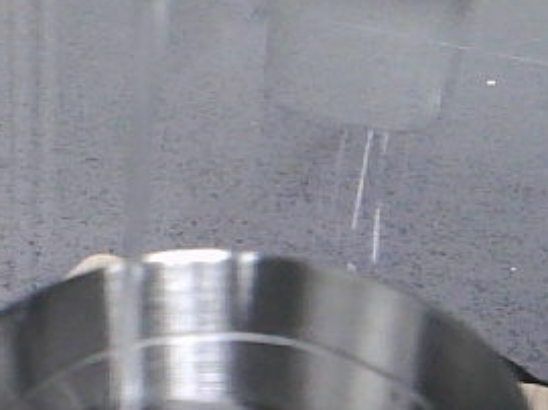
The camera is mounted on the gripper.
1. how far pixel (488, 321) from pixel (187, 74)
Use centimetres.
It comes to 30.8 cm.
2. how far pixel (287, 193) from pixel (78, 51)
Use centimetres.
It comes to 23.3 cm.
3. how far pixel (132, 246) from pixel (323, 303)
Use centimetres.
It comes to 34.1 cm.
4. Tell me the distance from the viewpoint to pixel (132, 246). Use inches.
Roughly 17.5 in from the viewpoint.
